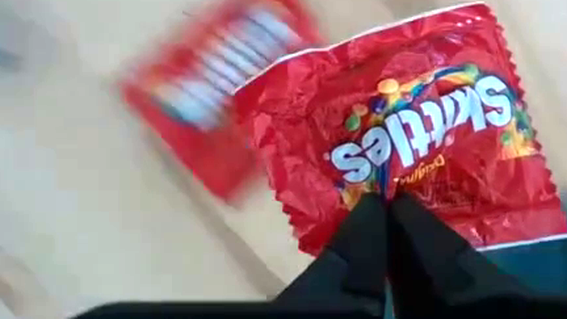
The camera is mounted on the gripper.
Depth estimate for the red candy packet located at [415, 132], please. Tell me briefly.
It's 4 in away.
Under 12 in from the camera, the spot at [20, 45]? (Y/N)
Y
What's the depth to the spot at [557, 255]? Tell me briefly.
Its depth is about 8 in.
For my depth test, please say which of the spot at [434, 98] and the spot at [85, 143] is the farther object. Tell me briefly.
the spot at [85, 143]
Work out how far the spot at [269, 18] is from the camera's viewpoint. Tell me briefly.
That's 7 in.
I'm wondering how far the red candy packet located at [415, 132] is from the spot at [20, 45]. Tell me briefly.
Close to 6 in.
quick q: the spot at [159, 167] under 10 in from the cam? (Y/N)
Y
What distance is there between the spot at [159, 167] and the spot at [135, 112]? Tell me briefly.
1 in
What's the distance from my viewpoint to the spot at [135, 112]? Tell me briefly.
Maybe 7 in.
